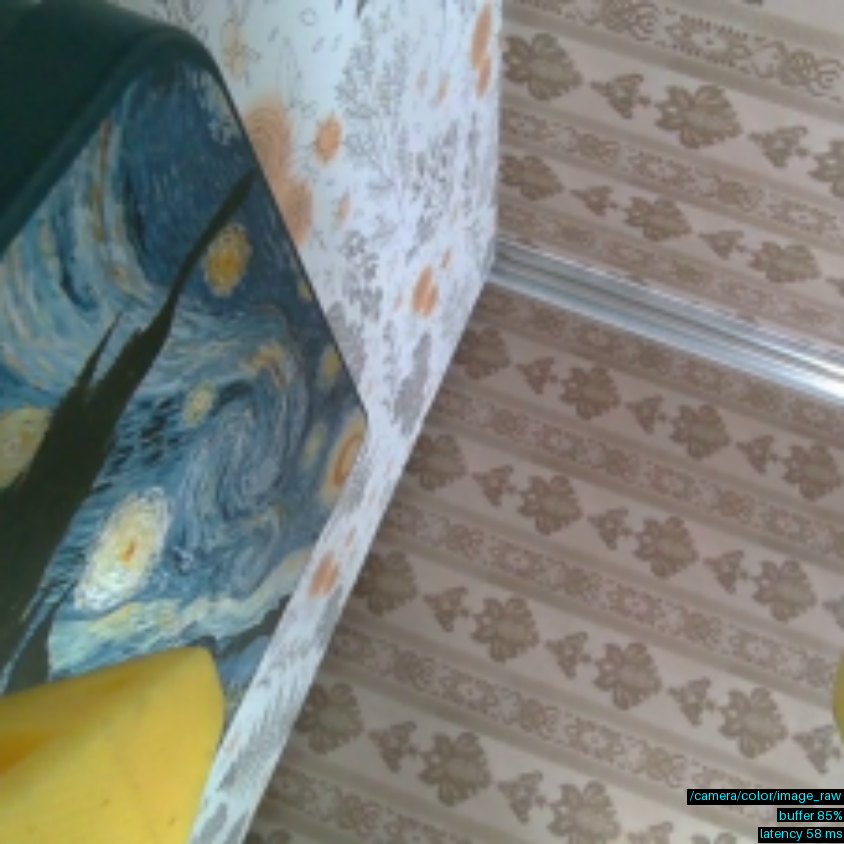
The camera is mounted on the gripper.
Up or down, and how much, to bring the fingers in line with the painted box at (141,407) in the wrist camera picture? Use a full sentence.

In the wrist camera image, the vertical offset of the painted box at (141,407) from the gripper's pointing line is 26 mm up.

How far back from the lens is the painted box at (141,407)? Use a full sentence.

Looking through the camera, the painted box at (141,407) is about 111 mm away.

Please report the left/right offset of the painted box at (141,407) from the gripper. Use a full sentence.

To line the gripper up with the painted box at (141,407), it needs to move 63 mm to the left.

